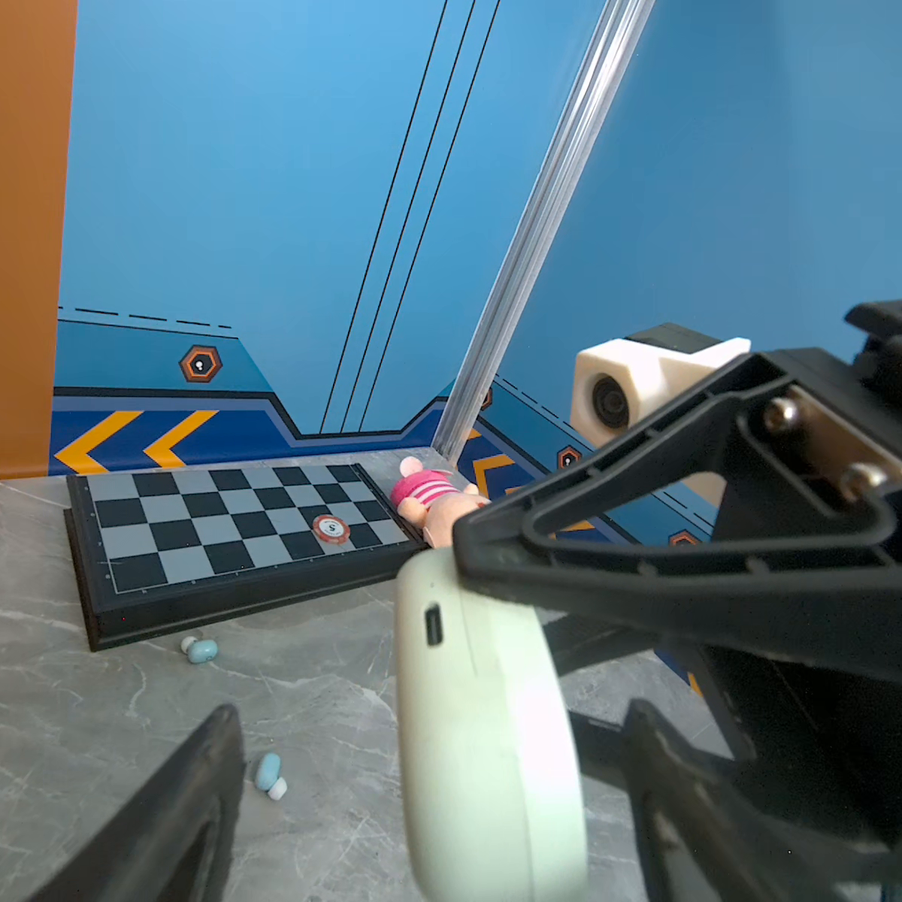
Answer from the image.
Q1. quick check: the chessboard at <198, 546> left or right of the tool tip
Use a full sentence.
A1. To grasp the chessboard at <198, 546>, the jaws have to slide left.

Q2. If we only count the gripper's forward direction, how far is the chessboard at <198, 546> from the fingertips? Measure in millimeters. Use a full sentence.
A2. The gripper's remaining advance to be level with the chessboard at <198, 546> is 301mm.

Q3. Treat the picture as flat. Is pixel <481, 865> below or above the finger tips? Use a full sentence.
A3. Pixel <481, 865> appears below the finger tips in the picture.

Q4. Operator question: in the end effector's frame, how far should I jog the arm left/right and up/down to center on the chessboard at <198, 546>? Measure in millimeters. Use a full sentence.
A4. The alignment correction needed for the chessboard at <198, 546> in the end effector's frame is 203mm left and 189mm down.

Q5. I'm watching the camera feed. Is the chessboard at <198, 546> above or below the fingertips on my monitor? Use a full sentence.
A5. The chessboard at <198, 546> appears above the fingertips in the shot.

